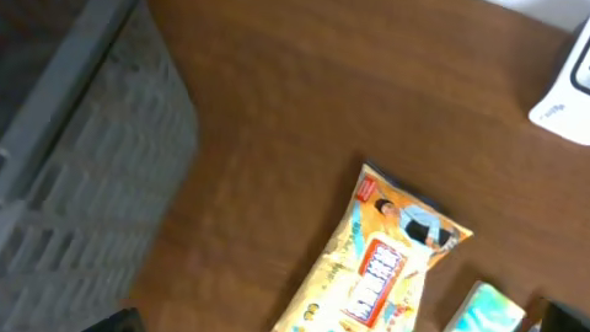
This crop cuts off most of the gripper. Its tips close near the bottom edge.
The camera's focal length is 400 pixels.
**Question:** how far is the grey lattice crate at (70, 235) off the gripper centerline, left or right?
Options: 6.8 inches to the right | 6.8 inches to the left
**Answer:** 6.8 inches to the left

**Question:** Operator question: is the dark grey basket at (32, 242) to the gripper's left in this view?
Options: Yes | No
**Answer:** Yes

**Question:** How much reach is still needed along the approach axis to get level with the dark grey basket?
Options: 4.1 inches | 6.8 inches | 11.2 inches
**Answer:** 4.1 inches

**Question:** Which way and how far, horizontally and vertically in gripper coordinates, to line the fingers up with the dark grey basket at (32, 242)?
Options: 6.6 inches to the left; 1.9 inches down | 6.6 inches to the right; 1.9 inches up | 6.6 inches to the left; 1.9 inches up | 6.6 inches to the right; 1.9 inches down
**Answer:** 6.6 inches to the left; 1.9 inches down

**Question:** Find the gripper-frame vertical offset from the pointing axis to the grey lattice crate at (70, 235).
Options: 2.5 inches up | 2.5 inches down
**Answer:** 2.5 inches down

